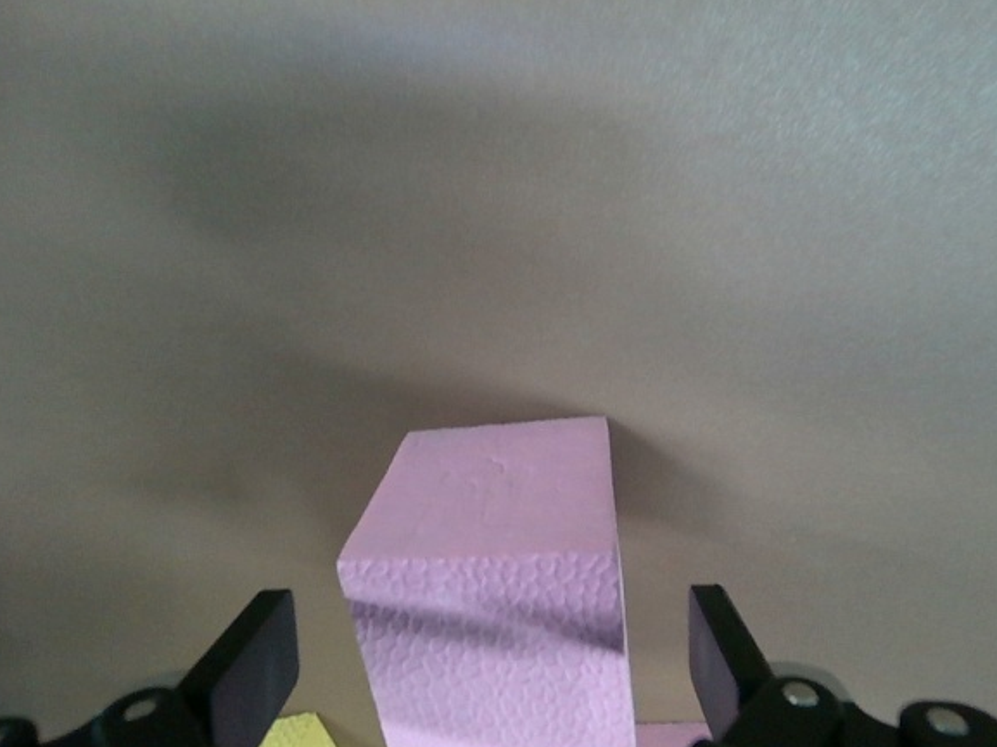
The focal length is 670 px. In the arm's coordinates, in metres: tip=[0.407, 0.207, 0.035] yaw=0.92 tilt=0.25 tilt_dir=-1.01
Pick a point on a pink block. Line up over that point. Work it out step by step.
Pink block: at (493, 600)
Going straight down, the gripper lands at: (494, 595)
Gap right in the picture ≈ 0.004 m
Gap up in the picture ≈ 0.018 m
Picture right, in the arm's axes = (cos(yaw), sin(yaw)) = (cos(0.92), sin(0.92)) = (0.606, 0.796)
Picture up, in the arm's axes = (-sin(yaw), cos(yaw)) = (-0.796, 0.606)
Move = gap right × picture right + gap up × picture up = 0.004 × (0.606, 0.796) + 0.018 × (-0.796, 0.606) = (-0.012, 0.014) m
Goal = tip + move = (0.407, 0.207) + (-0.012, 0.014) = (0.395, 0.221) m
Distance to move = √((-0.012)² + 0.014²) = 0.018 m
Lined up before the move (within 0.02 m)? 0.018 < 0.02, so yes
